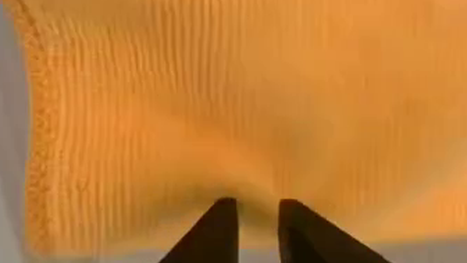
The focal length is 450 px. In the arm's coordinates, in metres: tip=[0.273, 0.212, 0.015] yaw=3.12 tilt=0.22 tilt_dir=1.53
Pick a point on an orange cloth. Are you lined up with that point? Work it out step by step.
Orange cloth: pixel (381, 54)
Spot straight below the gripper: (267, 190)
Error right in the image ≈ 0.025 m
Error up in the image ≈ 0.035 m
Image right, in the arm's axes = (cos(yaw), sin(yaw)) = (cos(3.12), sin(3.12)) = (-1.000, 0.022)
Image up, in the arm's axes = (-sin(yaw), cos(yaw)) = (-0.022, -1.000)
Move = error right × image right + error up × image up = 0.025 × (-1.000, 0.022) + 0.035 × (-0.022, -1.000) = (-0.026, -0.034) m
Goal = tip + move = (0.273, 0.212) + (-0.026, -0.034) = (0.247, 0.178) m
Length of the move = √((-0.026)² + (-0.034)²) = 0.043 m
Lined up (within 0.02 m)? 0.043 ≥ 0.02, so no
